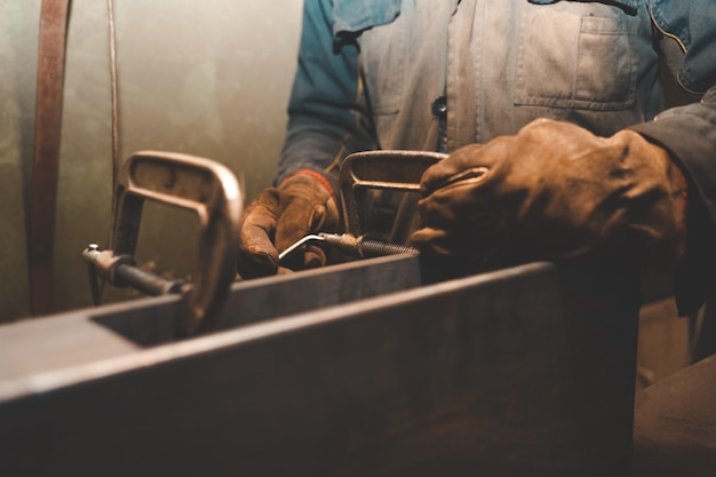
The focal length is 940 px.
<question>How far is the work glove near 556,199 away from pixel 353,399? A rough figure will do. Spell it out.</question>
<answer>Twenty centimetres.</answer>
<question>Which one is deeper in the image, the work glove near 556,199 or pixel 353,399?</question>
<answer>The work glove near 556,199.</answer>
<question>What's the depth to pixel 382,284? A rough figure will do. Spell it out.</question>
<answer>Sixty centimetres.</answer>
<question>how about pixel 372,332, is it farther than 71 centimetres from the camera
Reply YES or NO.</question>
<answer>NO.</answer>
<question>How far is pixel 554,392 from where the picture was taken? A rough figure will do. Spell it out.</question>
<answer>Fifty-seven centimetres.</answer>
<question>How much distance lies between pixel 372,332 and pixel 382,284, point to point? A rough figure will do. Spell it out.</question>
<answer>Thirteen centimetres.</answer>
